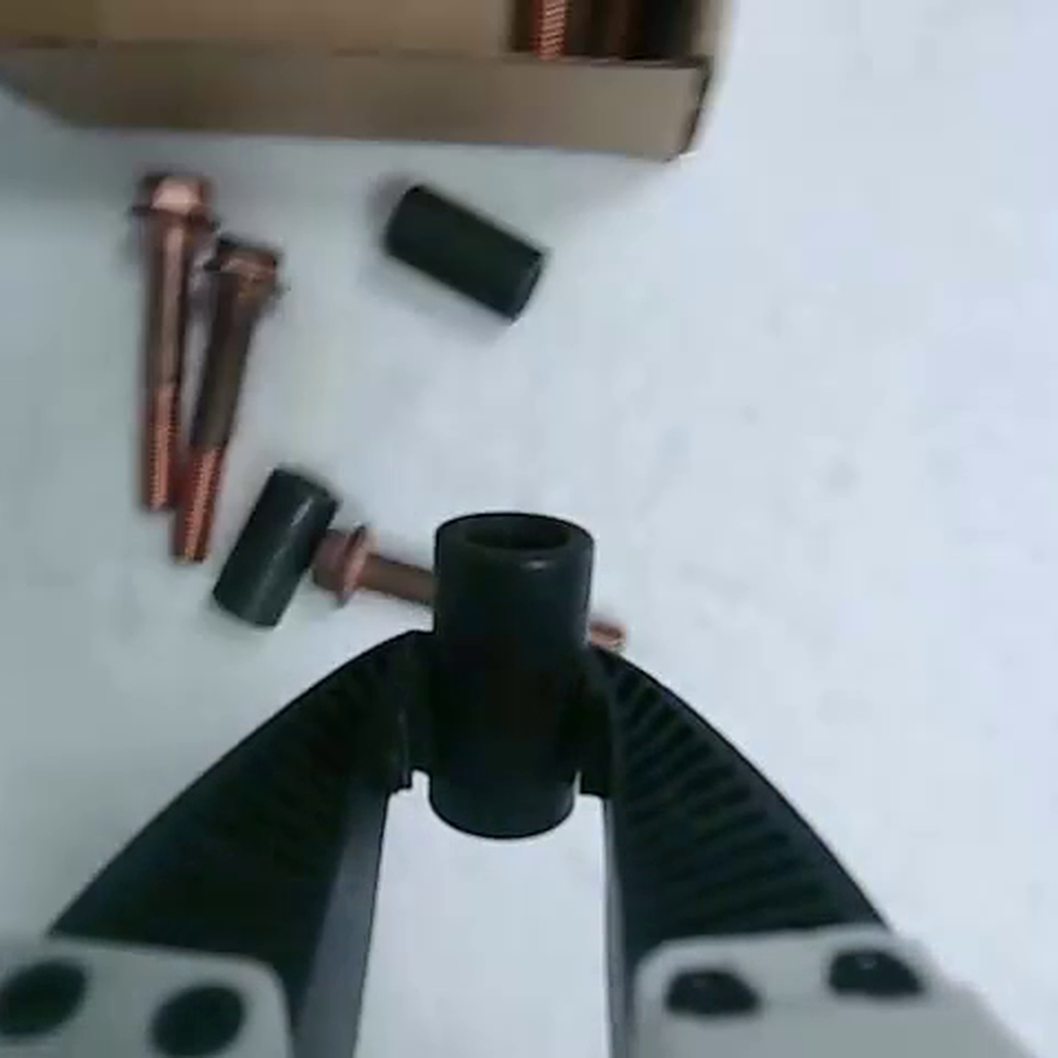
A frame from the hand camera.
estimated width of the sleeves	1.8cm
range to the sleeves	21.7cm
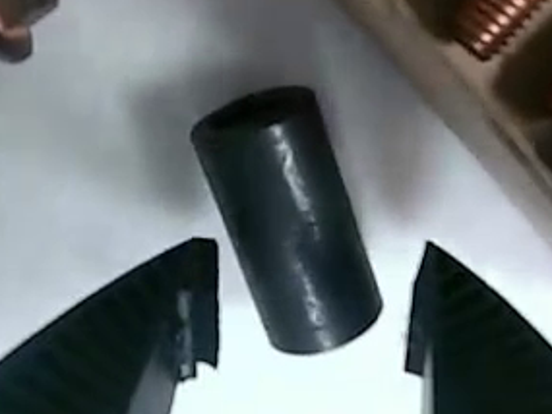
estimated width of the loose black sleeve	1.8cm
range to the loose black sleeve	11.9cm
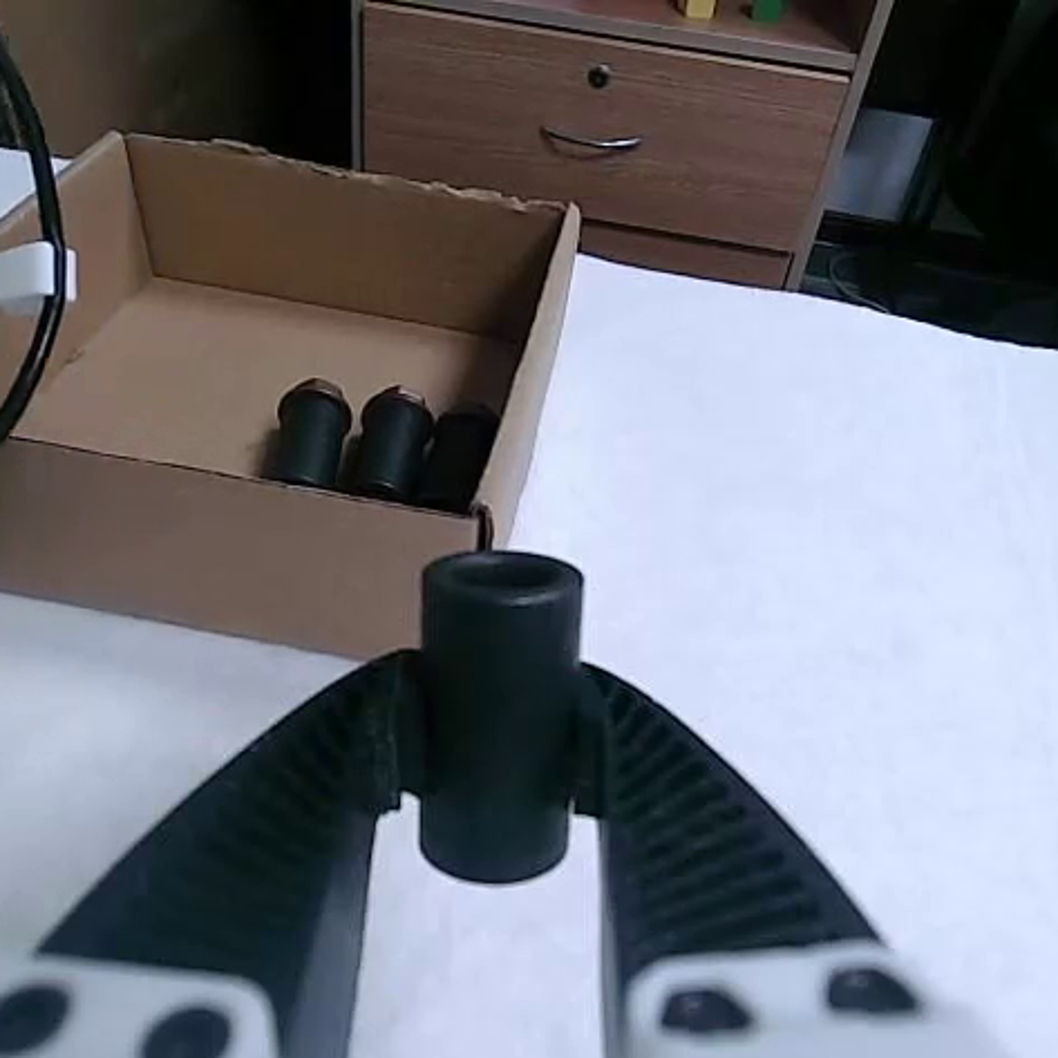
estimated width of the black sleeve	2.0cm
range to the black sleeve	11.9cm
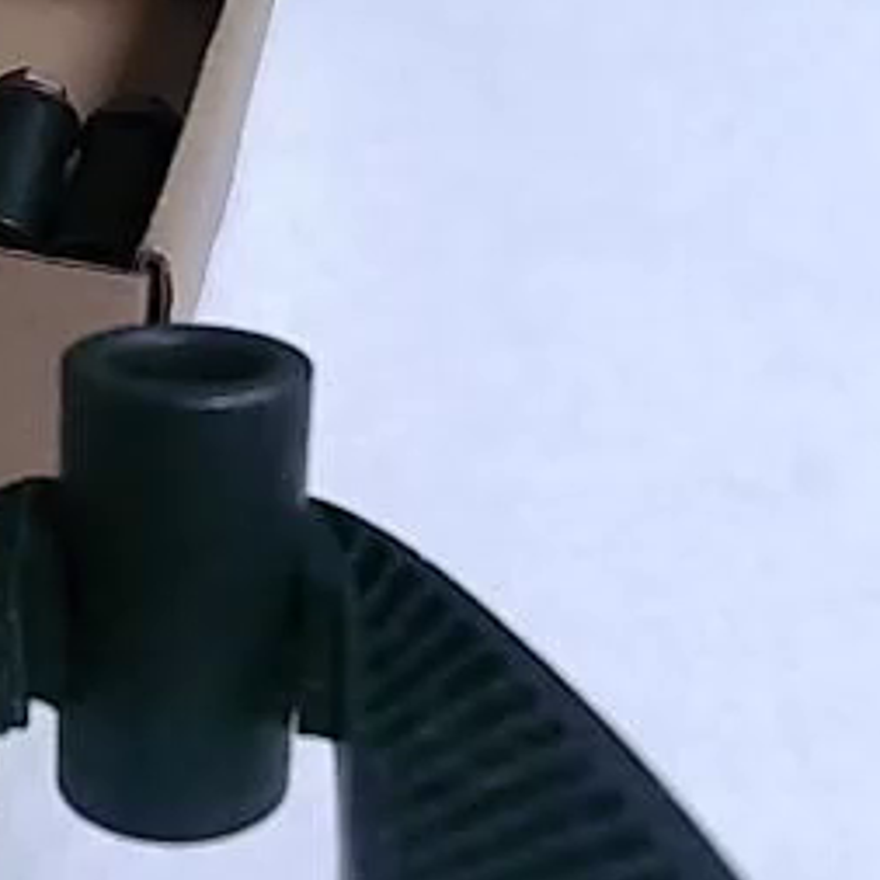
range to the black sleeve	12.3cm
